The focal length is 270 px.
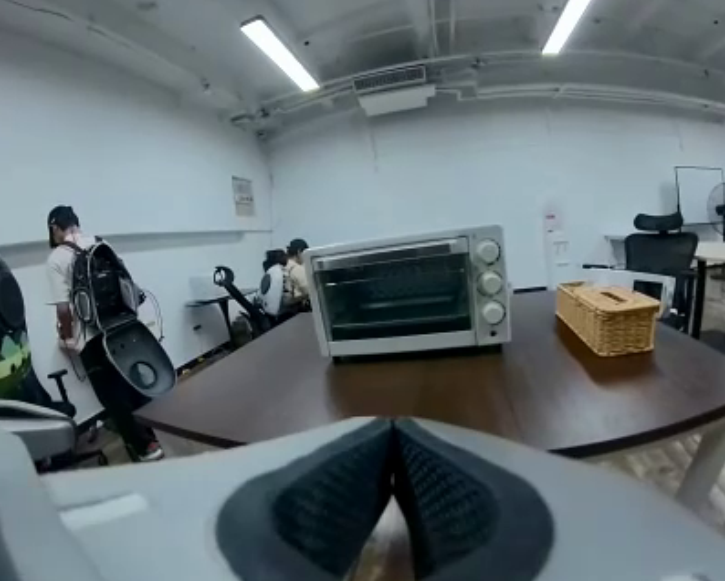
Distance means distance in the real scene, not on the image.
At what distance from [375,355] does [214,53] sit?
3586mm

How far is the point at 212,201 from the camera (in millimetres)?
3209

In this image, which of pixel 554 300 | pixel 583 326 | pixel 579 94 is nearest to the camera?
pixel 583 326

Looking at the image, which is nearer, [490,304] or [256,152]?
[490,304]

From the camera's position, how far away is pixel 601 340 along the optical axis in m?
0.412

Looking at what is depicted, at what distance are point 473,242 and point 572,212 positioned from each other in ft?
12.961

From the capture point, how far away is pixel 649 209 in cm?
275.8

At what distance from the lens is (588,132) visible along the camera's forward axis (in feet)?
9.367

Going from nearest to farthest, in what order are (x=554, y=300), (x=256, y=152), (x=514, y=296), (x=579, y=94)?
1. (x=554, y=300)
2. (x=514, y=296)
3. (x=579, y=94)
4. (x=256, y=152)

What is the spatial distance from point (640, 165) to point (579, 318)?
181.24 inches

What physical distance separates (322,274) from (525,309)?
631 millimetres

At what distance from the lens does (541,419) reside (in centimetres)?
31.9

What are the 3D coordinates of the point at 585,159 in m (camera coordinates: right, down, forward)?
(3.136, -1.879, 2.959)

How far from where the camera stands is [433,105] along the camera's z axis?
344.2cm

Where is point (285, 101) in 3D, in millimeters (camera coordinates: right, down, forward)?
(-1121, -2605, 3359)

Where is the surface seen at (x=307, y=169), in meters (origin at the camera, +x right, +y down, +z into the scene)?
(-0.888, -1.899, 4.124)

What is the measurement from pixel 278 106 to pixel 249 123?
535mm

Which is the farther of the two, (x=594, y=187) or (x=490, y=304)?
(x=594, y=187)

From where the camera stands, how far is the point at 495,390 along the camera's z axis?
41.9 centimetres

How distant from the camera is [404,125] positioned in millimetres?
3614

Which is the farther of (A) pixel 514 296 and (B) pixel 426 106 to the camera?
(B) pixel 426 106

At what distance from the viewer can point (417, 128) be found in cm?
357.5

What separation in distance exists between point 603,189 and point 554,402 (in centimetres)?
440.2
